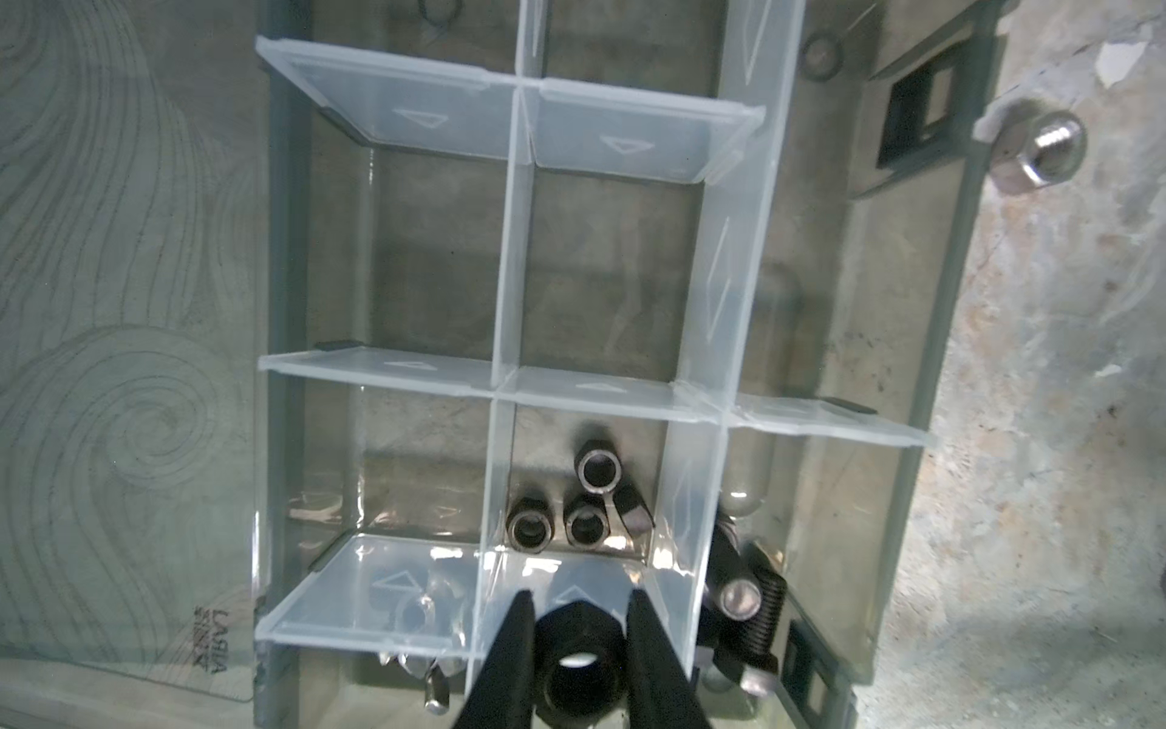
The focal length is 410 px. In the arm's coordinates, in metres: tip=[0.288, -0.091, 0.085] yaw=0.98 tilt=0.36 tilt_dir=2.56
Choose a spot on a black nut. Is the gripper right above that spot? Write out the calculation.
Black nut: at (576, 686)
Where the gripper would land: (572, 610)
Gap right in the image ≈ 0.001 m
Gap up in the image ≈ -0.008 m
Image right, in the arm's axes = (cos(yaw), sin(yaw)) = (cos(0.98), sin(0.98)) = (0.557, 0.830)
Image up, in the arm's axes = (-sin(yaw), cos(yaw)) = (-0.830, 0.557)
Move = gap right × image right + gap up × image up = 0.001 × (0.557, 0.830) + (-0.008) × (-0.830, 0.557) = (0.007, -0.004) m
Goal = tip + move = (0.288, -0.091) + (0.007, -0.004) = (0.295, -0.095) m
Length of the move = √(0.007² + (-0.004)²) = 0.008 m
Lined up (within 0.02 m)? 0.008 < 0.02, so yes
